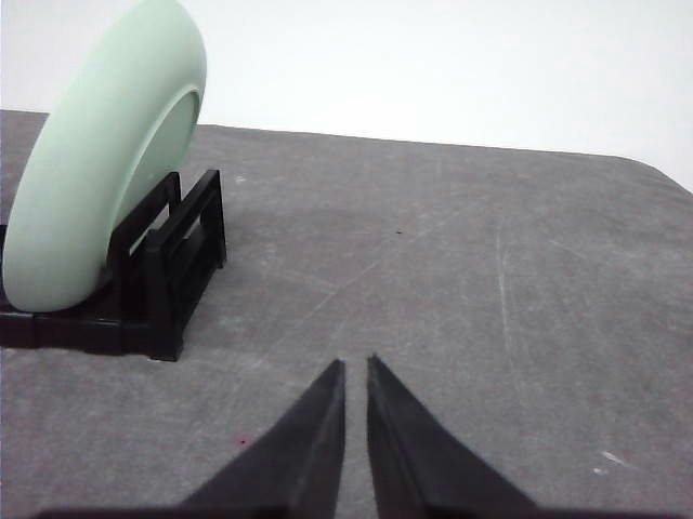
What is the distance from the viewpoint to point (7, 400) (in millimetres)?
262

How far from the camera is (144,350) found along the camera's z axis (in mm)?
299

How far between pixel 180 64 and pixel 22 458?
0.687 feet

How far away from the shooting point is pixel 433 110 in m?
0.695

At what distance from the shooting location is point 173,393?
27.6 cm

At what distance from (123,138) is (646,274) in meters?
0.422

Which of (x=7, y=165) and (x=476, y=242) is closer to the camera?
(x=476, y=242)

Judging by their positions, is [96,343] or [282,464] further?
[96,343]

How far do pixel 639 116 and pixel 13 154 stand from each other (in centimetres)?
80.6

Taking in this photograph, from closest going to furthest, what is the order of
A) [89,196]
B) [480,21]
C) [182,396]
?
[89,196] → [182,396] → [480,21]

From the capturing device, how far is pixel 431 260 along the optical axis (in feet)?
1.393

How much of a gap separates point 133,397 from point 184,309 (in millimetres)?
64

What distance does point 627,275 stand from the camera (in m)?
0.427

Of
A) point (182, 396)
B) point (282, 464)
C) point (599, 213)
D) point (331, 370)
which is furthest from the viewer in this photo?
point (599, 213)

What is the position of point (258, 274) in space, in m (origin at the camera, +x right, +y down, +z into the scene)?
(-0.077, 0.013, 0.386)

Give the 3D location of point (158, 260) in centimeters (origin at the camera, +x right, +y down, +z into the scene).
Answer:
(-10.6, 0.1, 26.3)

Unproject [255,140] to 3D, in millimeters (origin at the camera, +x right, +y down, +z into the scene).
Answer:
(-137, -160, 664)

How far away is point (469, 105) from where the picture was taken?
0.691 m

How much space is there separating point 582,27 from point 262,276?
1.791ft

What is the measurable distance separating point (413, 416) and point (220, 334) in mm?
250

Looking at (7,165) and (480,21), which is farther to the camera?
(480,21)

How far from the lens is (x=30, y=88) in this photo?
2.240 feet

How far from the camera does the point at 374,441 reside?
104 mm
